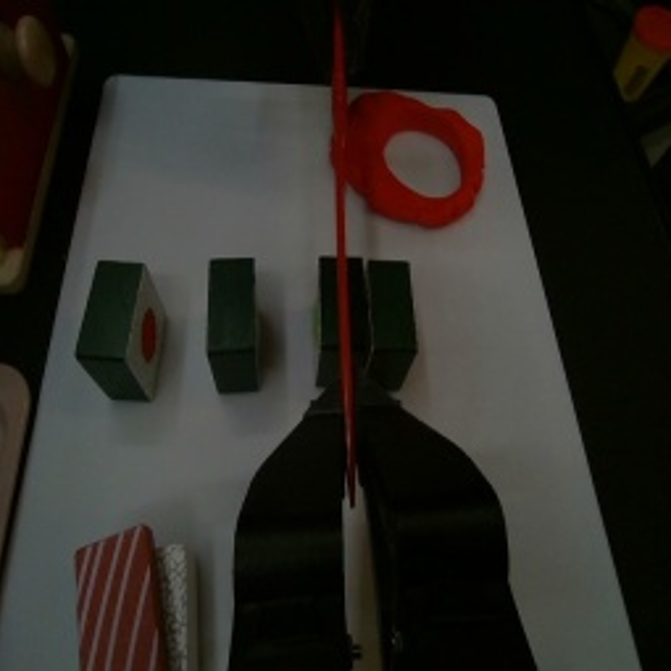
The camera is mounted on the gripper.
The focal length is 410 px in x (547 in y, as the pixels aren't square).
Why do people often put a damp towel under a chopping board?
It keeps the board from sliding around while they cut.

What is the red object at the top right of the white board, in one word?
Ring

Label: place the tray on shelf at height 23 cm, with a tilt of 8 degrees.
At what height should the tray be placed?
You should place the tray at a height of 23 cm.

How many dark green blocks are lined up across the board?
There are four dark green blocks.

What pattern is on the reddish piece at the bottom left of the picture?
White diagonal stripes

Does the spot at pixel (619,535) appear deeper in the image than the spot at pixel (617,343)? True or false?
False

